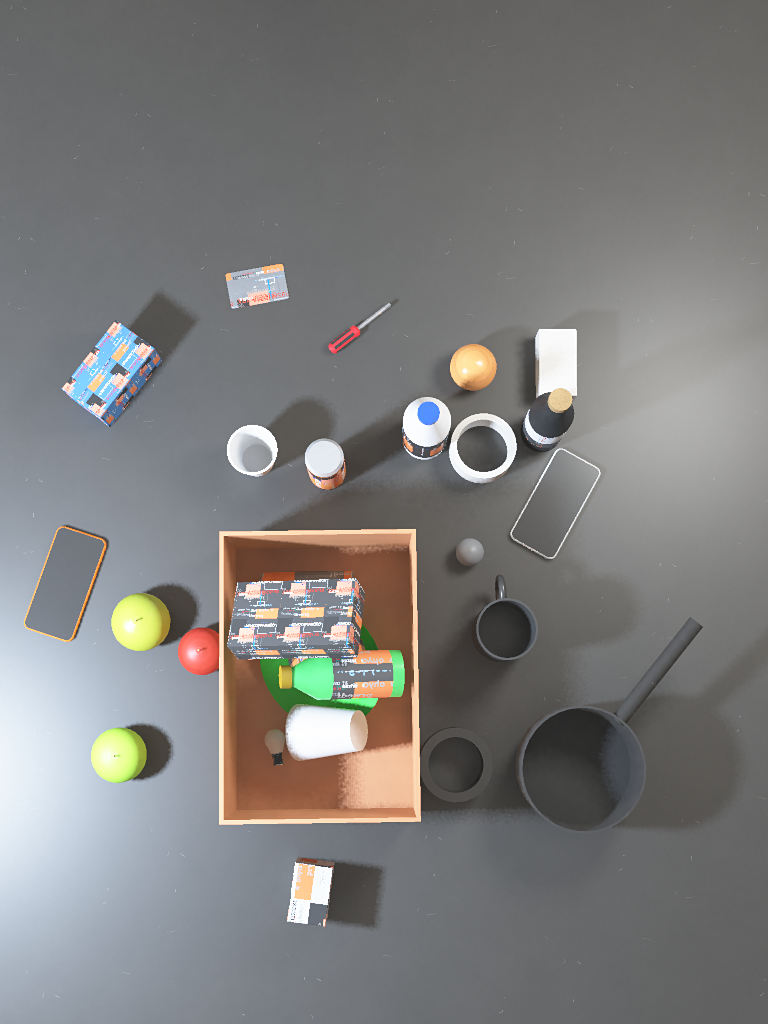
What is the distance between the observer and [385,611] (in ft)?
6.754

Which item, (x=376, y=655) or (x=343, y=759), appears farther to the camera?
(x=343, y=759)

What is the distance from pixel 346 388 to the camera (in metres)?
2.103

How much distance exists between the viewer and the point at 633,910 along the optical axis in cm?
200.9

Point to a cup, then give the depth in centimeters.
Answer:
(252,450), 208.7 centimeters

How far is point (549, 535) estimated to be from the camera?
6.784 ft

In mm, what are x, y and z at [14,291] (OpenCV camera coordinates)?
(-544, -325, 2121)

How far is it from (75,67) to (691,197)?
3.094 feet

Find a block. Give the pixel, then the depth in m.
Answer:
(556,361), 2.059 m

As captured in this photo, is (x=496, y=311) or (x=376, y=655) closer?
(x=376, y=655)

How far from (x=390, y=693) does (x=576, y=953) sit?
1.537ft

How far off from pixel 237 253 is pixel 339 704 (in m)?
0.679

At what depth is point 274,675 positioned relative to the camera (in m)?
2.039

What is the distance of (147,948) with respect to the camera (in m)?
2.001

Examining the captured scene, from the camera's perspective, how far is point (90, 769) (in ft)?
6.667

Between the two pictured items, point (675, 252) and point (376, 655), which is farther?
point (675, 252)

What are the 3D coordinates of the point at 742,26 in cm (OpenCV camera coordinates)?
(54.2, -73.4, 217.6)

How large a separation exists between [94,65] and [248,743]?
1.036m

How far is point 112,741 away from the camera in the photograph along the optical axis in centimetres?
197.2
